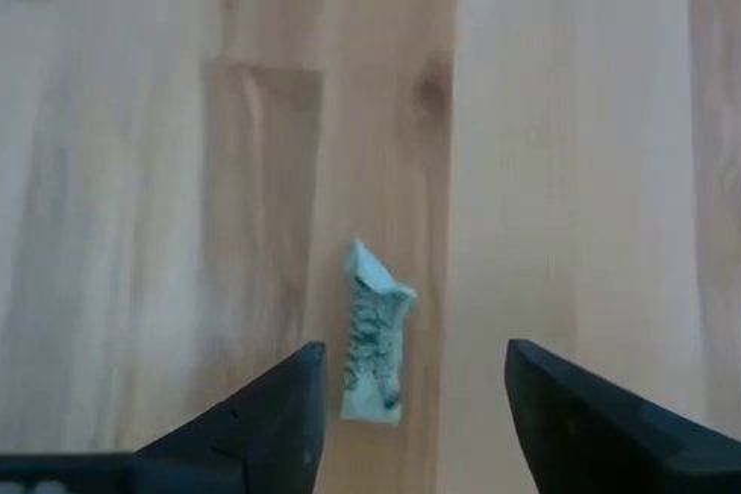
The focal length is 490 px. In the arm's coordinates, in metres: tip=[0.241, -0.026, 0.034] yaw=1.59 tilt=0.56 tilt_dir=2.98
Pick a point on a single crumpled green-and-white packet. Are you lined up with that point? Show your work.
Single crumpled green-and-white packet: at (375, 356)
Where the gripper would land: (402, 366)
Error right in the image ≈ -0.008 m
Error up in the image ≈ 0.003 m
Image right, in the arm's axes = (cos(yaw), sin(yaw)) = (cos(1.59), sin(1.59)) = (-0.019, 1.000)
Image up, in the arm's axes = (-sin(yaw), cos(yaw)) = (-1.000, -0.019)
Move = error right × image right + error up × image up = -0.008 × (-0.019, 1.000) + 0.003 × (-1.000, -0.019) = (-0.003, -0.008) m
Goal = tip + move = (0.241, -0.026) + (-0.003, -0.008) = (0.238, -0.034) m
Distance to move = √((-0.003)² + (-0.008)²) = 0.009 m
Lined up (within 0.02 m)? 0.009 < 0.02, so yes
